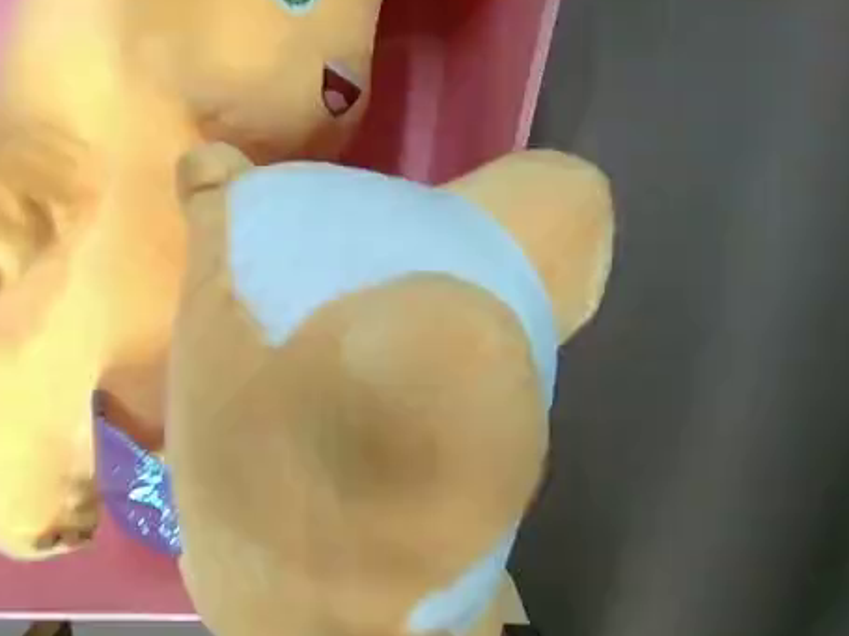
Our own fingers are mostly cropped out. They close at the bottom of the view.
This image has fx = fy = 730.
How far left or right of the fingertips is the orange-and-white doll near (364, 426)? right by 1.5 centimeters
